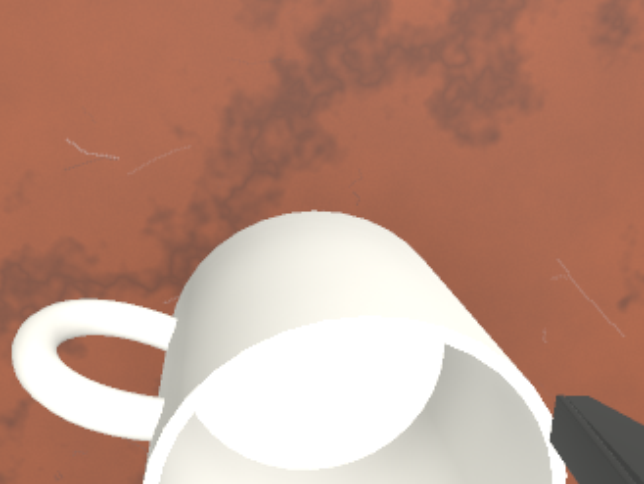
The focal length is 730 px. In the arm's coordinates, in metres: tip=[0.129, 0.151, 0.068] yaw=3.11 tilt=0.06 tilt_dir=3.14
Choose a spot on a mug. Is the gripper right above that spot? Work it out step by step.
Mug: pixel (322, 445)
Going straight down, the gripper lands at: (244, 227)
Error right in the picture ≈ 0.026 m
Error up in the picture ≈ -0.074 m
Picture right, in the arm's axes = (cos(yaw), sin(yaw)) = (cos(3.11), sin(3.11)) = (-1.000, 0.032)
Picture up, in the arm's axes = (-sin(yaw), cos(yaw)) = (-0.032, -1.000)
Move = error right · picture right + error up · picture up = 0.026 · (-1.000, 0.032) + (-0.074) · (-0.032, -1.000) = (-0.024, 0.075) m
Target = tip + move = (0.129, 0.151) + (-0.024, 0.075) = (0.105, 0.226) m
Length of the move = √((-0.024)² + 0.075²) = 0.079 m
Lined up (within 0.02 m)? 0.079 ≥ 0.02, so no
